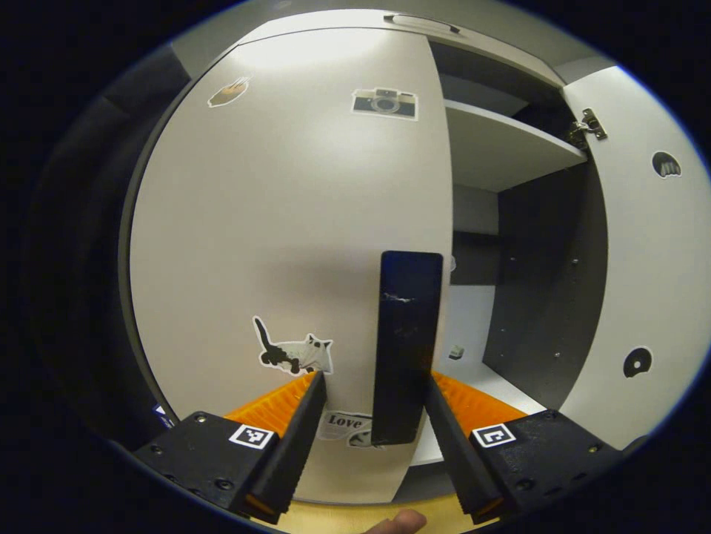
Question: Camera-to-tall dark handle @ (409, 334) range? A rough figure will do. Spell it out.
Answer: eleven centimetres

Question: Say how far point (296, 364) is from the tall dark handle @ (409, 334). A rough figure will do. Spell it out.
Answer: seven centimetres

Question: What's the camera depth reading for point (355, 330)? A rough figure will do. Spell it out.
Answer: thirteen centimetres

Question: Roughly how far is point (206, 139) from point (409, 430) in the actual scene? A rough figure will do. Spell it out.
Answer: twenty-seven centimetres

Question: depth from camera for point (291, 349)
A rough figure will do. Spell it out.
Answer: thirteen centimetres

